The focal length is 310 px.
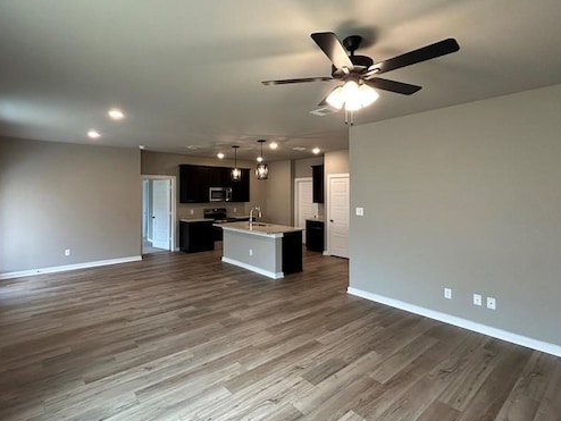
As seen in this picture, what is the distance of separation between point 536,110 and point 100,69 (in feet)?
13.5

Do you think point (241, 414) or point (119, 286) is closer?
point (241, 414)

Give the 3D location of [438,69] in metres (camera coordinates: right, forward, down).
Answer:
(1.34, 2.63, -1.20)

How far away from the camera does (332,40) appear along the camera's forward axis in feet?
5.24

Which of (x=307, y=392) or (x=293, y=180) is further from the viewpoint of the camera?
(x=293, y=180)

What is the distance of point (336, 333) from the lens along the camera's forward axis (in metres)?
3.56

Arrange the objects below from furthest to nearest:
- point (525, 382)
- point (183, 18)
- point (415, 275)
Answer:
point (415, 275) > point (525, 382) > point (183, 18)

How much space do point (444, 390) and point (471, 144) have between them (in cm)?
255

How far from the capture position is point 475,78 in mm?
2837

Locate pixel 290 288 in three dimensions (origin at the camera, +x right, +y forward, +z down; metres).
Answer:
(0.14, 5.11, 1.24)

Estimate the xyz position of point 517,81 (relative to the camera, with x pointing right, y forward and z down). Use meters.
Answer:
(2.18, 2.91, -1.21)

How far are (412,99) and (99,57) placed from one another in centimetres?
306

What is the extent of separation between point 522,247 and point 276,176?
6951 millimetres

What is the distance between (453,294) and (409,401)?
1812 millimetres

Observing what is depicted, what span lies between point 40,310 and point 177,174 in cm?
473

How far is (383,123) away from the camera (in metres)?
4.35

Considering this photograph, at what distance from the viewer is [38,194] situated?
5.74 m

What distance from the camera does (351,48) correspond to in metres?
2.11

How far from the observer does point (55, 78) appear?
2.65 m

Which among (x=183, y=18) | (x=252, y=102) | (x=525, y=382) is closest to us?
(x=183, y=18)

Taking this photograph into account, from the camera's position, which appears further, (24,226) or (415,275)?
(24,226)

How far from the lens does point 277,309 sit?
13.8ft

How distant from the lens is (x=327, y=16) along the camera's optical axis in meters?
1.79
